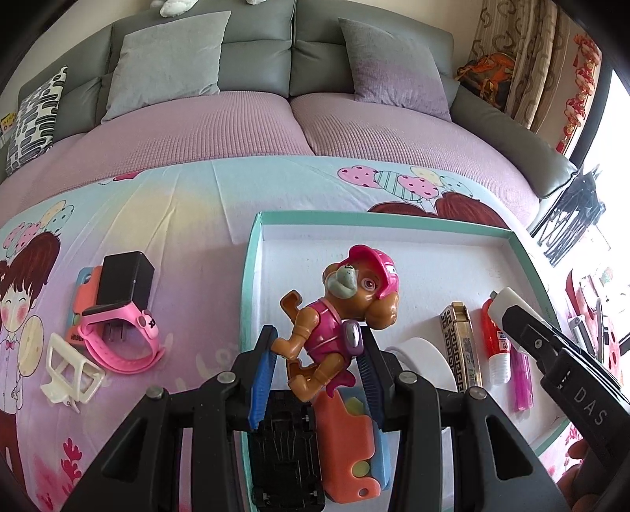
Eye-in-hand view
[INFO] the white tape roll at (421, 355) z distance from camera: 4.3 inches
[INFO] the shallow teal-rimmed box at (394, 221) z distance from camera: 7.7 inches
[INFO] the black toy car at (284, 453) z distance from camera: 3.6 inches
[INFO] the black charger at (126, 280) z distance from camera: 5.3 inches
